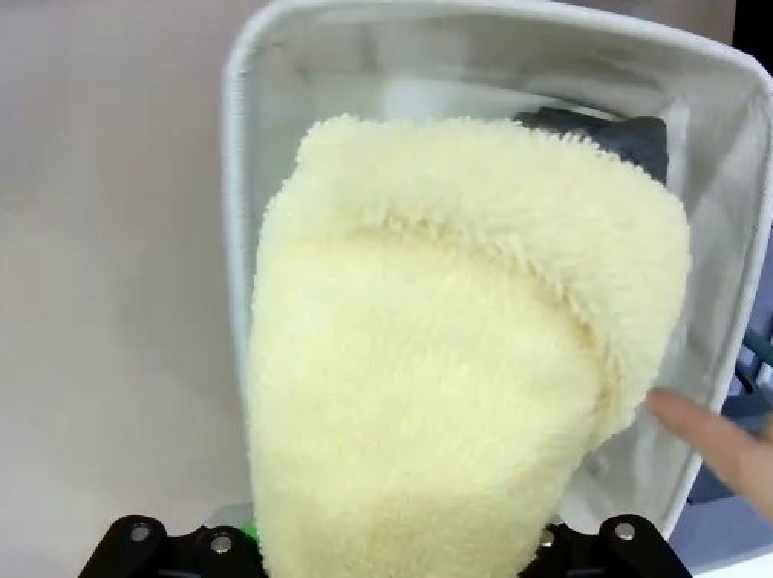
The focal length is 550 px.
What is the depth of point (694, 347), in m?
0.25
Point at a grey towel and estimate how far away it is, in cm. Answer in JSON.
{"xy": [609, 136], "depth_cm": 22.0}
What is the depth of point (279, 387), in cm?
8.7
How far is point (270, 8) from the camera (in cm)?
14.7
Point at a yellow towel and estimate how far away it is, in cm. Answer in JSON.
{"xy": [453, 401], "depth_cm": 7.9}
